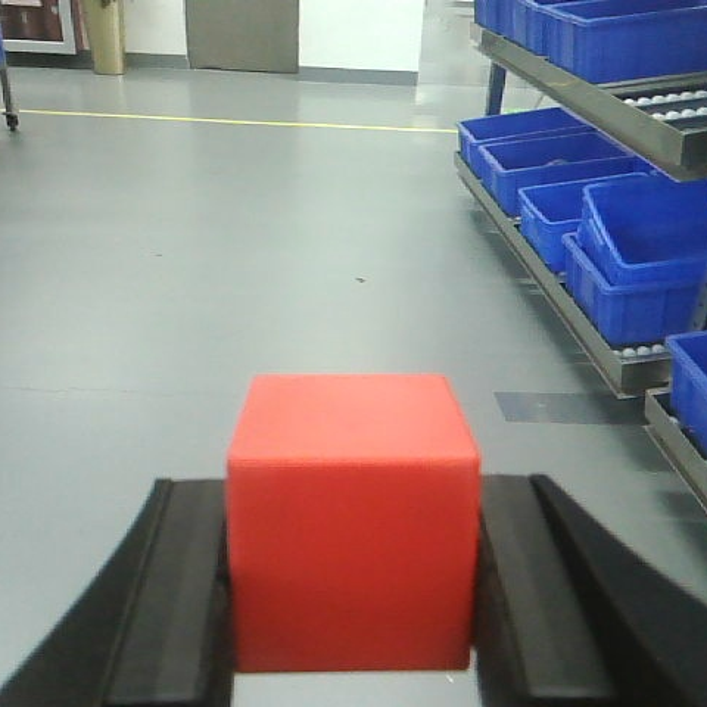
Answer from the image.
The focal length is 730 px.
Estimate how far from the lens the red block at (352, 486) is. ~9.5 centimetres
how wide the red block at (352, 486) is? ~3.4 centimetres
